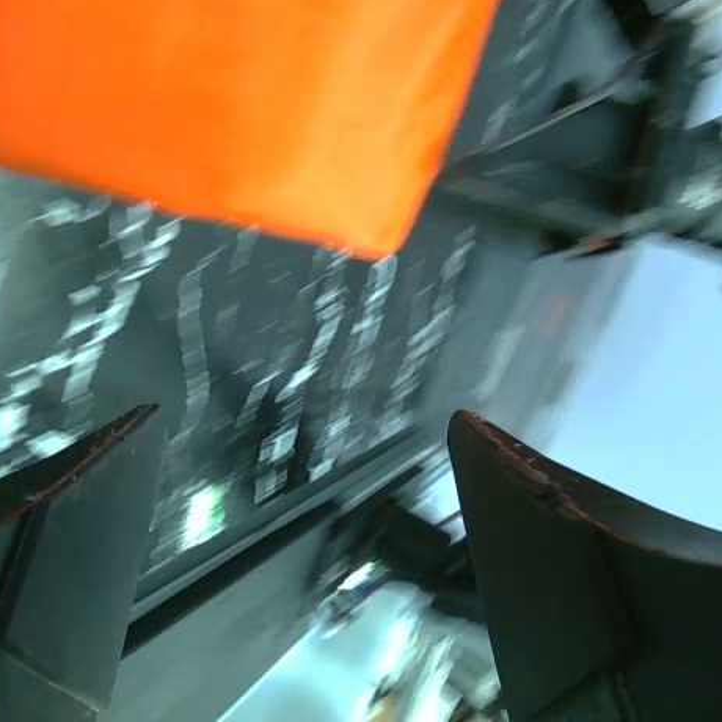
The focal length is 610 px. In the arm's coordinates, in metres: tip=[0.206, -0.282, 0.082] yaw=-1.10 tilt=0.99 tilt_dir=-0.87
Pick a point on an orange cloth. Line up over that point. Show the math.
Orange cloth: pixel (275, 101)
Spot straight below the gripper: (96, 324)
Gap right in the picture: about 0.058 m
Gap up in the picture: about 0.056 m
Picture right, in the arm's axes = (cos(yaw), sin(yaw)) = (cos(-1.10), sin(-1.10)) = (0.454, -0.891)
Picture up, in the arm's axes = (-sin(yaw), cos(yaw)) = (0.891, 0.454)
Move = gap right * picture right + gap up * picture up = 0.058 * (0.454, -0.891) + 0.056 * (0.891, 0.454) = (0.076, -0.026) m
Target = tip + move = (0.206, -0.282) + (0.076, -0.026) = (0.282, -0.308) m
Length of the move = sqrt(0.076^2 + (-0.026)^2) = 0.080 m
Lined up before moving (within 0.02 m)? 0.080 >= 0.02, so no
